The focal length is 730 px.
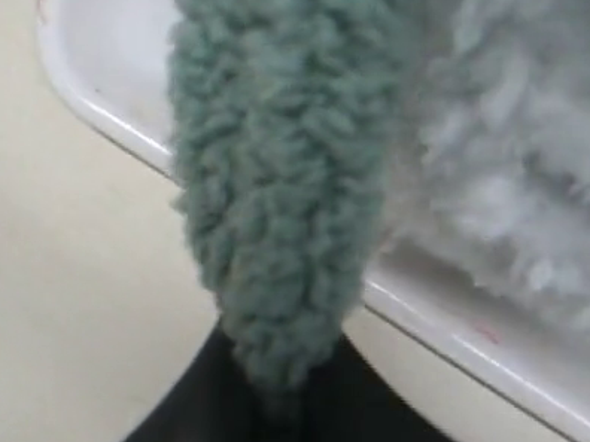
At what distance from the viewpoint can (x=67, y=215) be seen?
18.4 cm

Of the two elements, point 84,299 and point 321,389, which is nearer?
point 321,389

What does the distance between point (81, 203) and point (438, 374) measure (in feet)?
0.32

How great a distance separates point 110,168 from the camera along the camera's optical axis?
0.18 m

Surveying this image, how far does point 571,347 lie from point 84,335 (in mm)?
113

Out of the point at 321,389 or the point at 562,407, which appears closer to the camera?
the point at 321,389

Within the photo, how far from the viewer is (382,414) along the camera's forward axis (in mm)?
83

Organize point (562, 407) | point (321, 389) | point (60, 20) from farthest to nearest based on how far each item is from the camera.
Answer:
point (60, 20)
point (562, 407)
point (321, 389)

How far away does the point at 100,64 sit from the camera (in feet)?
0.61

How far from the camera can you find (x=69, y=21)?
0.19 m

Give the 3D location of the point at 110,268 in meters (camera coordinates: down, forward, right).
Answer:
(0.012, 0.181, -0.046)

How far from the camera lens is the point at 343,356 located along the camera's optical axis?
9.8cm

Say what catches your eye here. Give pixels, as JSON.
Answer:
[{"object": "white fluff", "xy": [574, 128]}, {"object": "scarf", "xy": [283, 128]}]

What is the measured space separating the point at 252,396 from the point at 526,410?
0.10 m

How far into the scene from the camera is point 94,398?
0.18m

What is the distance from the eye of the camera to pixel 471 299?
0.17 meters

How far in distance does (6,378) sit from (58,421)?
0.02 metres

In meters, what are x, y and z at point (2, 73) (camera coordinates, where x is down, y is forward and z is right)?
(-0.039, 0.191, -0.078)
